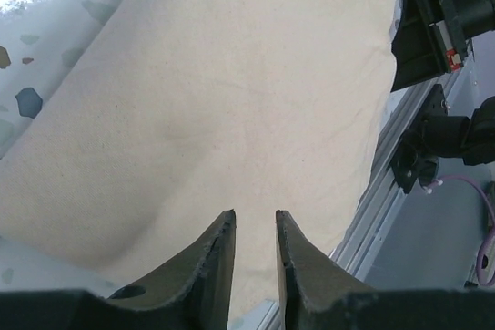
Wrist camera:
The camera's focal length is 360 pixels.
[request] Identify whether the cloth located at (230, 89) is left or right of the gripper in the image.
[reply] left
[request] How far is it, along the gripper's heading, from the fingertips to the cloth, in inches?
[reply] 3.4
